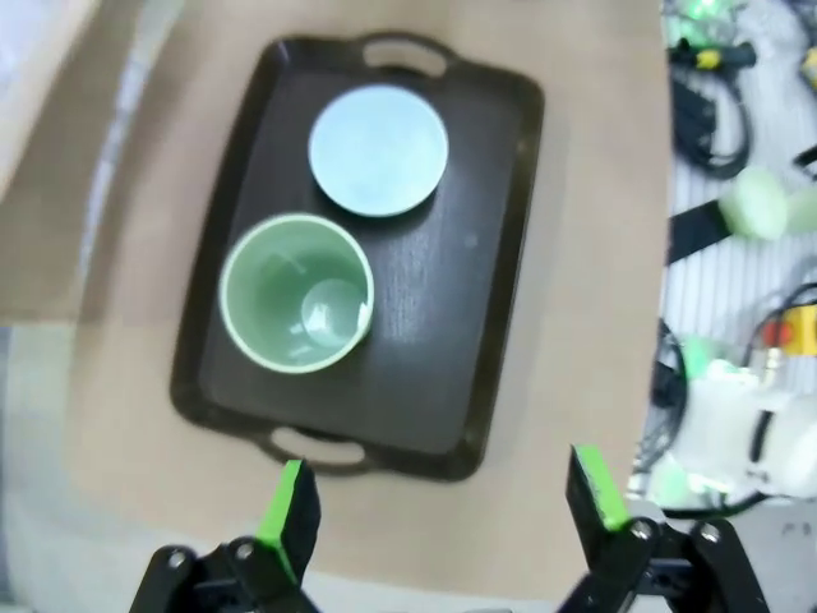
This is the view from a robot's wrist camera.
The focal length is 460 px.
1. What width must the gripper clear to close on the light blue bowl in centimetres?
11.6
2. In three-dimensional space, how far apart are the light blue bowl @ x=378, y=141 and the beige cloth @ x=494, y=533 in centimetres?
37.0
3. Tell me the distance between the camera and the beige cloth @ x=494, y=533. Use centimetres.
40.3
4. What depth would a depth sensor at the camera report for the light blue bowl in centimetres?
37.0
